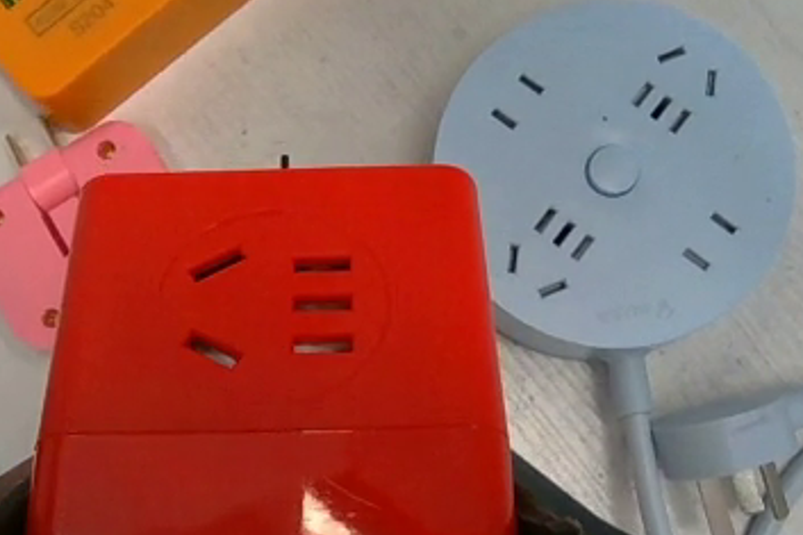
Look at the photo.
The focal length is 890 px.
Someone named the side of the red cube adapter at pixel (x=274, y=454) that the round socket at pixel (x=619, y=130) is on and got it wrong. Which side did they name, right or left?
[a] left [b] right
[a]
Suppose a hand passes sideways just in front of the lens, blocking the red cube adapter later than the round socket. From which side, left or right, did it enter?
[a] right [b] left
[a]
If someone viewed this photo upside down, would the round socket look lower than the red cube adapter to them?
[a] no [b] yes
[b]
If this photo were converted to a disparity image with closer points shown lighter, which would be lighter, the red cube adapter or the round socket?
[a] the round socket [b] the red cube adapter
[b]
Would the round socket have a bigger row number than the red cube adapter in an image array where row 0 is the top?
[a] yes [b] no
[b]
